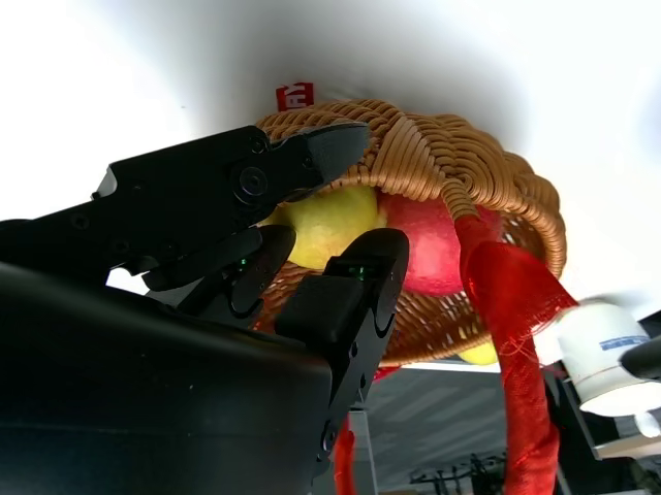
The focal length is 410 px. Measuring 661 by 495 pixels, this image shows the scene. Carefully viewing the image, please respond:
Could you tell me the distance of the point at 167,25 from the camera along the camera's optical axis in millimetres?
180

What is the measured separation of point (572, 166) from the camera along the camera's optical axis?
284mm

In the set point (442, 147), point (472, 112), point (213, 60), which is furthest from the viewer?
point (472, 112)

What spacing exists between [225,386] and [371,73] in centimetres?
18.8

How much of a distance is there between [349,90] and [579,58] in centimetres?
12.5

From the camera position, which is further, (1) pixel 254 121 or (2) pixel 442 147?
(1) pixel 254 121

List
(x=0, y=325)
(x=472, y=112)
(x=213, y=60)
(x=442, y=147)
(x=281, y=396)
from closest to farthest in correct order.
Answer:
(x=0, y=325) < (x=281, y=396) < (x=442, y=147) < (x=213, y=60) < (x=472, y=112)

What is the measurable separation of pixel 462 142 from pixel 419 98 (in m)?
0.08

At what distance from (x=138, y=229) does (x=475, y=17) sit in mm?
191

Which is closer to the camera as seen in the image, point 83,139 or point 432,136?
point 432,136

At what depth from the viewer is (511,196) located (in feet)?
0.54

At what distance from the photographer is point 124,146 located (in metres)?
0.23

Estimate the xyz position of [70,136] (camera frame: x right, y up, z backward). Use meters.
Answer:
(-0.143, 0.062, -0.220)

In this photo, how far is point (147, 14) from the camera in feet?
0.58

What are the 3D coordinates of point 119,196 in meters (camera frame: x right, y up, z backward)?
(-0.039, 0.010, -0.073)

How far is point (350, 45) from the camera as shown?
0.647ft

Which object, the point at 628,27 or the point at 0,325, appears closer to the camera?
the point at 0,325

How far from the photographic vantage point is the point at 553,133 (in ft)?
0.84

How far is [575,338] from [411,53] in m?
0.36

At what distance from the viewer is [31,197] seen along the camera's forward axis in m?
0.25

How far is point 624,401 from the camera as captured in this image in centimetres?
38.2

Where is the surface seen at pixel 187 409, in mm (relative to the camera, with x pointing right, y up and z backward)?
(-22, -24, -61)

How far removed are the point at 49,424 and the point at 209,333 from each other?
0.081 ft
